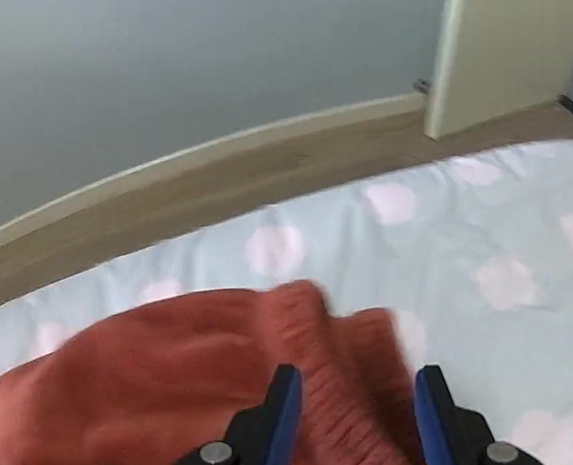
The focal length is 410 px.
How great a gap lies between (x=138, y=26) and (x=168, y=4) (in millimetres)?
93

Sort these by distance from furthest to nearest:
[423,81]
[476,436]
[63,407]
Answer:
[423,81], [63,407], [476,436]

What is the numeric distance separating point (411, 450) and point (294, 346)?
0.075 meters

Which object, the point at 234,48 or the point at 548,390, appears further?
the point at 234,48

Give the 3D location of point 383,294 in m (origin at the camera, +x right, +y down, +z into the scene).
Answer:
(0.097, 0.062, 0.399)

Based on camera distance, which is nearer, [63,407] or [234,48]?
[63,407]

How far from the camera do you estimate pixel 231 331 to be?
19.9 centimetres

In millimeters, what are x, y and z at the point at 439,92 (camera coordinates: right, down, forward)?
(476, -463, 1204)

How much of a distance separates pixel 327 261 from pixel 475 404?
0.210 metres

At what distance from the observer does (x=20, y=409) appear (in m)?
0.165

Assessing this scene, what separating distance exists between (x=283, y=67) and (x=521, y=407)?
1.068 meters

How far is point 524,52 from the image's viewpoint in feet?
3.869

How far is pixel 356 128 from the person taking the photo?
4.473ft

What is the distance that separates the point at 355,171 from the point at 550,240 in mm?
840

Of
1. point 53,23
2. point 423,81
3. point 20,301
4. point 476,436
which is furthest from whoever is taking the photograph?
point 423,81

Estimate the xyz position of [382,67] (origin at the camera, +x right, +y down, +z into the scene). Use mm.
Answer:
(287, -529, 1199)

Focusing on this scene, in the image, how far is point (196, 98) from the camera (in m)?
1.123

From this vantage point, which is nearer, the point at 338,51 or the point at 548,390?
the point at 548,390

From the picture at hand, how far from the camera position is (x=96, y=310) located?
1.363ft

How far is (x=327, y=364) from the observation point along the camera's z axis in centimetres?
18.3

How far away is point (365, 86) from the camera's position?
1.241 meters

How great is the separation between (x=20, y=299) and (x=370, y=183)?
1.528ft

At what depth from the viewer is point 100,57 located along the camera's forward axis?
3.088 ft
